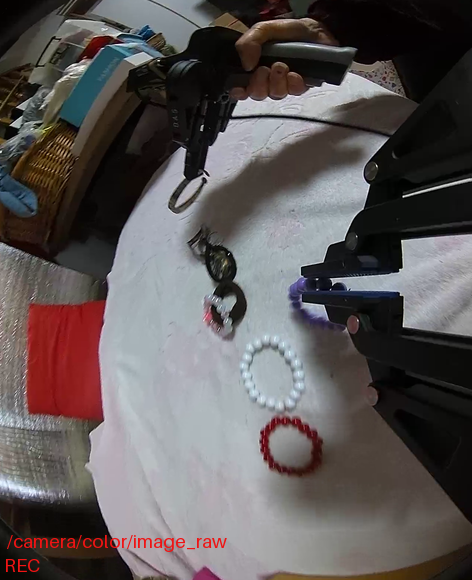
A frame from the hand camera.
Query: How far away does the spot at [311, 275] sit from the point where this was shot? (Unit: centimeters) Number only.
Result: 11.2
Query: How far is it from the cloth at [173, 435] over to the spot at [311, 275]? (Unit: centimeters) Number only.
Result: 28.0
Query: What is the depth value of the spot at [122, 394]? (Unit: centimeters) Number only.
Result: 39.6
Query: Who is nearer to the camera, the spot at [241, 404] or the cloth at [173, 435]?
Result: spot at [241, 404]
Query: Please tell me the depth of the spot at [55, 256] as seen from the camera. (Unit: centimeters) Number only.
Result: 78.8
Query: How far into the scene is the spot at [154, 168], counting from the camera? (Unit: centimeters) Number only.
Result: 83.9
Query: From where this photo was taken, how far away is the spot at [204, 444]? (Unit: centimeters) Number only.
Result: 21.7
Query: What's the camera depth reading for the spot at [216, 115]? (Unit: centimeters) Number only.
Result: 21.5
